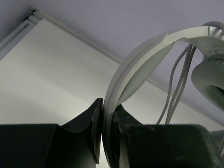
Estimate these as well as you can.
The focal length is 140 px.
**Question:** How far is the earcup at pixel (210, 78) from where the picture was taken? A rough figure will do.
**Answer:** It's about 0.14 metres away.

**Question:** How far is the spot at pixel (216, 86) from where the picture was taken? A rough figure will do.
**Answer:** It's about 0.14 metres away.

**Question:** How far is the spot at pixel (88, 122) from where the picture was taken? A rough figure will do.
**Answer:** It's about 0.08 metres away.

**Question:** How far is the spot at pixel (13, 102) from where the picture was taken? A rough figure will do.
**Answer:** It's about 0.37 metres away.

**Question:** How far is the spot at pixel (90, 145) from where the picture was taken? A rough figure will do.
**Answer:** It's about 0.07 metres away.

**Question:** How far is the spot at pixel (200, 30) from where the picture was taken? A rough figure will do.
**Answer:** It's about 0.11 metres away.

